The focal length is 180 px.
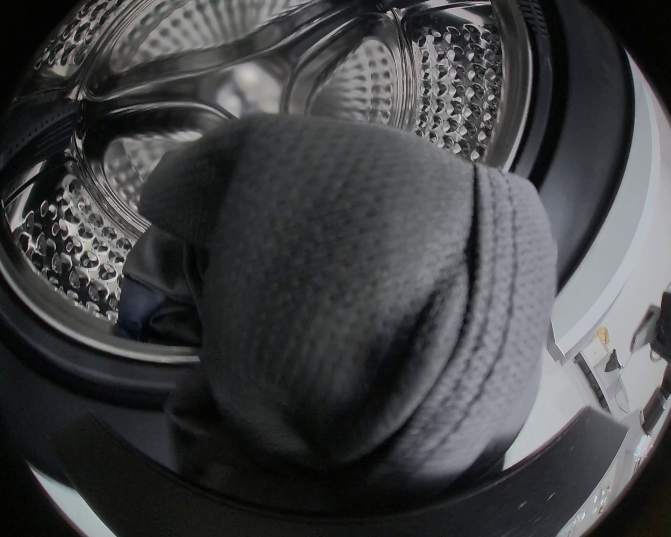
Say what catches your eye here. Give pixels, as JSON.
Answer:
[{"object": "garment", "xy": [349, 314]}, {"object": "drum", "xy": [448, 90]}]

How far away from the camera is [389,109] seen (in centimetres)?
23.3

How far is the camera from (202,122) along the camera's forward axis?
5.56 inches
